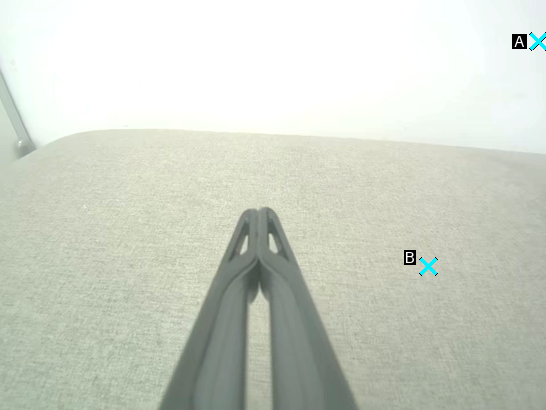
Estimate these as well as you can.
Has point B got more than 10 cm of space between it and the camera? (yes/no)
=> yes
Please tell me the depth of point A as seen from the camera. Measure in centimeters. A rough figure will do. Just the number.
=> 54
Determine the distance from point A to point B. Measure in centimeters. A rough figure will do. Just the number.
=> 65
